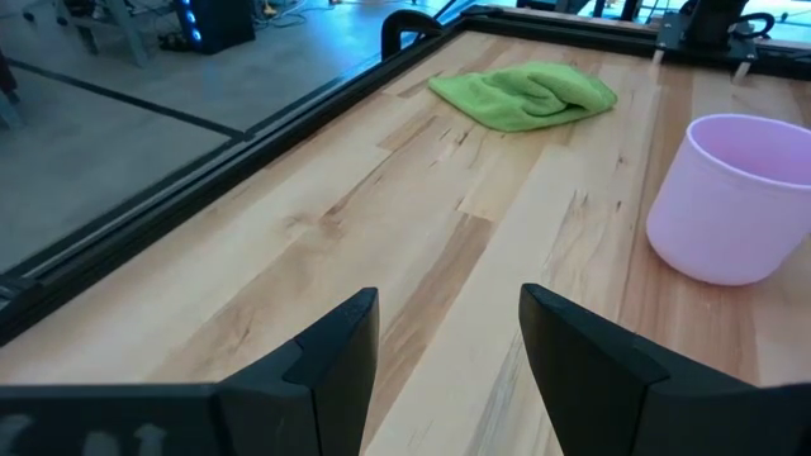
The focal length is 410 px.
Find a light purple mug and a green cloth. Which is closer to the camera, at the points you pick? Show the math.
Light purple mug: at (730, 210), depth ≈ 23.8 cm
Green cloth: at (534, 95), depth ≈ 43.3 cm
Depths: 23.8 < 43.3
Answer: light purple mug
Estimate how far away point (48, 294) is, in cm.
26.4
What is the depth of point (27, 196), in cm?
175.3
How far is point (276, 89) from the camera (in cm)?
257.6
